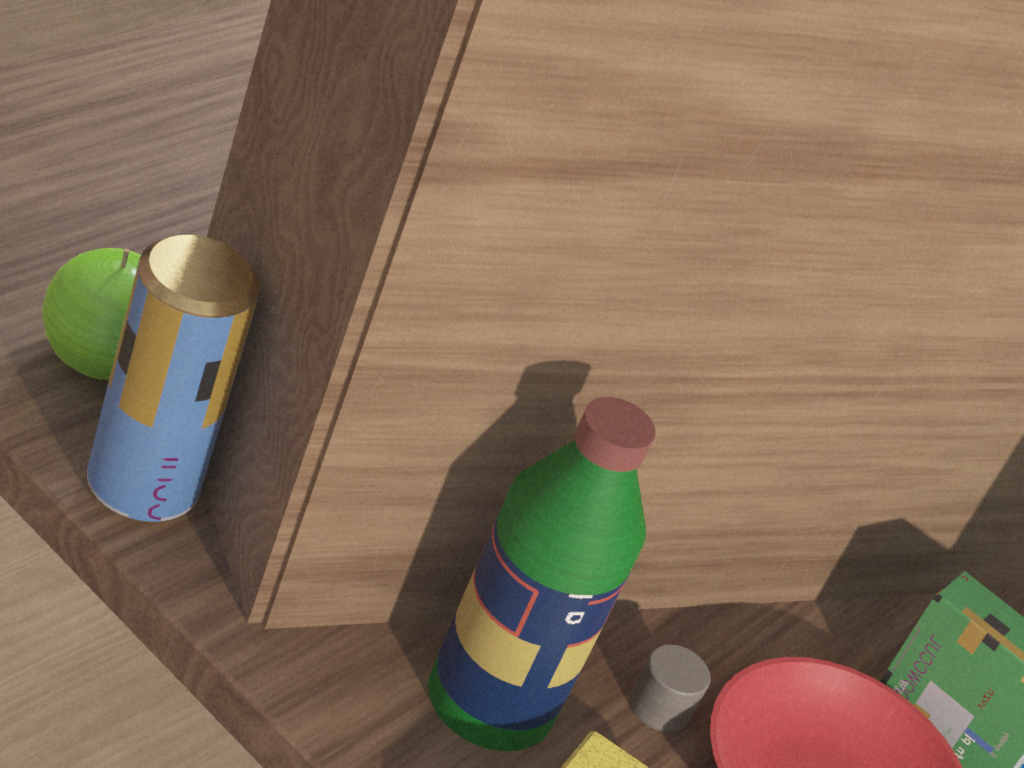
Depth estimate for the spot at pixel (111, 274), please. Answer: 96.3 cm
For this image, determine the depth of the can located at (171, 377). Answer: 87.1 cm
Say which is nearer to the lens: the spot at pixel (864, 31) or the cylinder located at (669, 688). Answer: the spot at pixel (864, 31)
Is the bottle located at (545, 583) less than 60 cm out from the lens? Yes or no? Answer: no
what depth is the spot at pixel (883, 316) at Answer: 89.6 cm
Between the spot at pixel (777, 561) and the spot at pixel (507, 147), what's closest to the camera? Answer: the spot at pixel (507, 147)
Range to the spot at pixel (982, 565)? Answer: 106.7 cm
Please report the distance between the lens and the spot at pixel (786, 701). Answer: 95.9 cm
